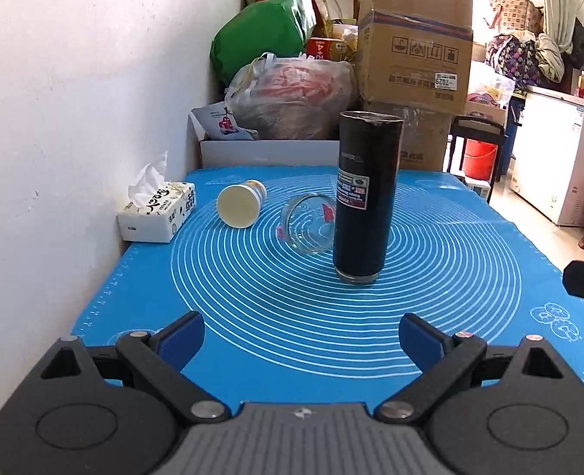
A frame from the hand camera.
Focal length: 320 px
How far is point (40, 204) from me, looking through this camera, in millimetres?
About 283 millimetres
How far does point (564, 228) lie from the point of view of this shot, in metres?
About 1.570 metres
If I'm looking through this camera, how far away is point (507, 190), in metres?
About 2.128 metres
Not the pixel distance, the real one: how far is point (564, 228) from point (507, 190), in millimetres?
About 649 millimetres
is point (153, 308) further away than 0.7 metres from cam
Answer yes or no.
No
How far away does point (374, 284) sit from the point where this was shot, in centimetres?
About 39.6 centimetres
